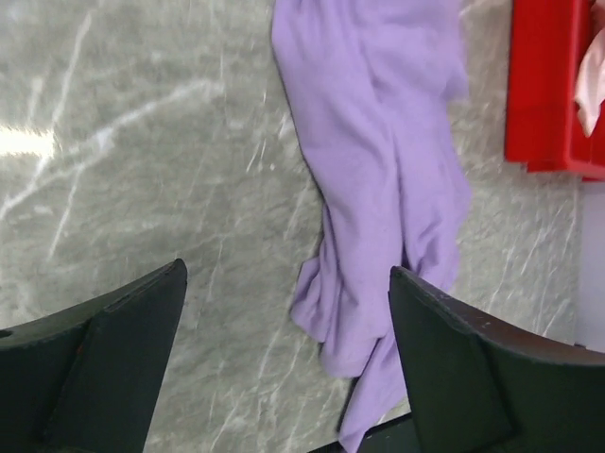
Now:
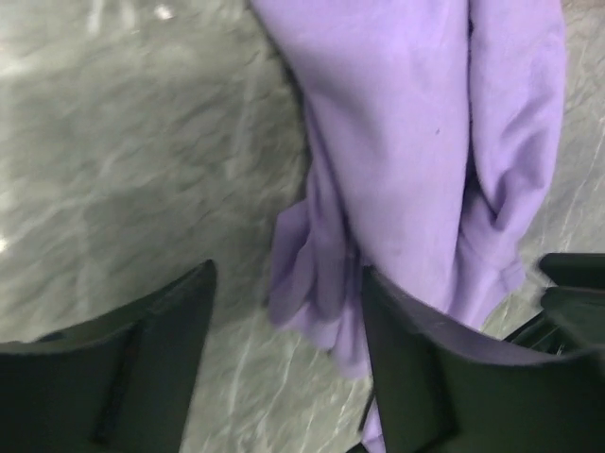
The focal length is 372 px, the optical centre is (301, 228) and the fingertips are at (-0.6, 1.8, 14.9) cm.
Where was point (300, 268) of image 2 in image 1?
[312, 290]
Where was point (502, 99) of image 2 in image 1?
[417, 220]
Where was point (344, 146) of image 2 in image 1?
[340, 230]
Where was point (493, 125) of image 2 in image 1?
[414, 233]
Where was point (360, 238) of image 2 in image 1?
[344, 271]
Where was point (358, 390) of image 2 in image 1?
[335, 396]
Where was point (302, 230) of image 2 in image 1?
[314, 272]
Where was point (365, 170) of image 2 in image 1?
[349, 242]
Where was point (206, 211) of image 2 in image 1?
[271, 253]
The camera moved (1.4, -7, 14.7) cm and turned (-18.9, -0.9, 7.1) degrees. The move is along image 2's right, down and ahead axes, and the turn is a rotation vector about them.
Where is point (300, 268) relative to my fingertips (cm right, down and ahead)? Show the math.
In image 1: (312, 290)
Lens distortion: small
Without the rotation = (312, 290) rotated by (18.9, 0.9, -7.1) degrees = (318, 164)
Shift in y = 164 − 268 = -104 px
Pixels from centre = 164 − 228 = -64 px
Depth = (focal length × move down − pixels from centre × move ahead) / shift = (372 × (-7) − (-64) × 14.7) / (-104) = (-2604 − (-940.8)) / (-104) = -1663.2 / (-104) = 16.0 cm
Right of the camera = (x − centre x) × depth / focal length = (300 − 301) × 16.0 / 372 = 0.0 cm
Down from the camera = (y − centre y) × depth / focal length = (268 − 228) × 16.0 / 372 = 1.7 cm
Offset = (right, down, depth) − fingertips = (0.0, 1.7, 16.0) − (-0.6, 1.8, 14.9) = (0.6, -0.1, 1.1) cm
Between the fingers? maybe
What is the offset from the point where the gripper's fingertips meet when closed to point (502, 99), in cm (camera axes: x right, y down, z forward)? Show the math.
In image 1: (417, 220)
Lens distortion: small
Without the rotation = (417, 220) rotated by (18.9, 0.9, -7.1) degrees = (422, 75)
Shift in x = 422 − 502 = -80 px
Pixels from centre = 422 − 301 = 121 px
Depth = (focal length × move right − pixels from centre × move ahead) / shift = (372 × 1.4 − 121 × 14.7) / (-80) = (520.8 − 1778.7) / (-80) = -1257.9 / (-80) = 15.7 cm
Right of the camera ≈ 8.6 cm
Down from the camera ≈ -5.6 cm
Offset = (right, down, depth) − fingertips = (8.6, -5.6, 15.7) − (-0.6, 1.8, 14.9) = (9.2, -7.4, 0.8) cm
Between the fingers? no
